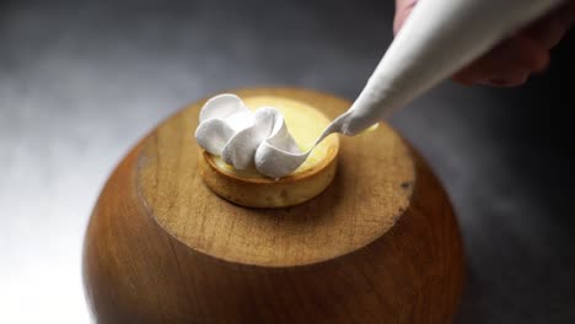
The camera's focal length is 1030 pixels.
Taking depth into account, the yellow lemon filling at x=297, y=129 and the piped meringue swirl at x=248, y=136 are 0.044 metres apart.
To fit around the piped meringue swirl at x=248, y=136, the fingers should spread 0.033 metres.
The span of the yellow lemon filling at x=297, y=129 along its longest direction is 0.064 metres.
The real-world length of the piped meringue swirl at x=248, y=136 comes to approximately 0.056 metres.
